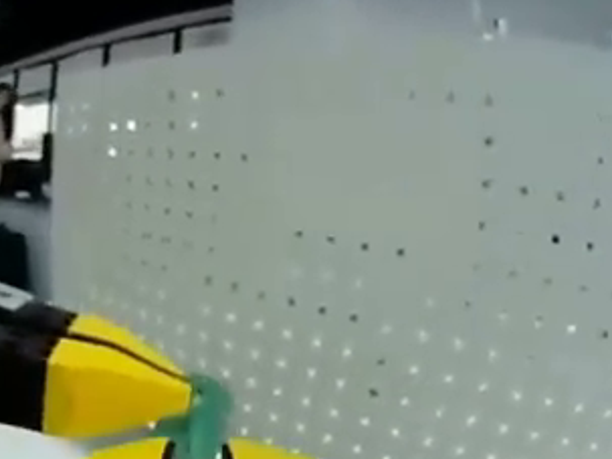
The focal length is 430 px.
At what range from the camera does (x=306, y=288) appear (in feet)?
1.027

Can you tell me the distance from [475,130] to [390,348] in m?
0.155

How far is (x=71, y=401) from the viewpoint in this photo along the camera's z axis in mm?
100

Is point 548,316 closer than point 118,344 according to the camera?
No

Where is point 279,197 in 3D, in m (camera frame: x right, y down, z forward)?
(-0.019, -0.024, 0.316)

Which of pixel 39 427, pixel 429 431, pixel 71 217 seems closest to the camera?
pixel 39 427

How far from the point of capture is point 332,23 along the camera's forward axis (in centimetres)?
262.7

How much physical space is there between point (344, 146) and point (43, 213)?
2.428 m

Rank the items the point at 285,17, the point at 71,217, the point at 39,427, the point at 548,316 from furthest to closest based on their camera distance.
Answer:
the point at 285,17
the point at 71,217
the point at 548,316
the point at 39,427

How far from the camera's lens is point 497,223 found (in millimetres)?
253

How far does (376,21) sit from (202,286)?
8.785 ft

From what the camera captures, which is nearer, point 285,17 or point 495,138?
point 495,138

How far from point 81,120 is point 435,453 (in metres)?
0.460

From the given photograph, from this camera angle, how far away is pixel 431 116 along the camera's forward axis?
0.265 meters

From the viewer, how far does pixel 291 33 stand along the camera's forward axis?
271.2 centimetres

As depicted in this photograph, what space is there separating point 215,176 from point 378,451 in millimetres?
253

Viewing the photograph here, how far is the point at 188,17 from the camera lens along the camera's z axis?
3.459 metres

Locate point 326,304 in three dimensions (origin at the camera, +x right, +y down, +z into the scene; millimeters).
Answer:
(16, 53, 307)

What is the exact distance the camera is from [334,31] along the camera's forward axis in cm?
263.1

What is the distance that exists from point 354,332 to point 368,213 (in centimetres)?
8.4

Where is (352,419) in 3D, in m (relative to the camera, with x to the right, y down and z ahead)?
(0.041, 0.142, 0.303)

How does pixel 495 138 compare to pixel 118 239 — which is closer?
pixel 495 138

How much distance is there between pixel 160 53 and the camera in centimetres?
369.5
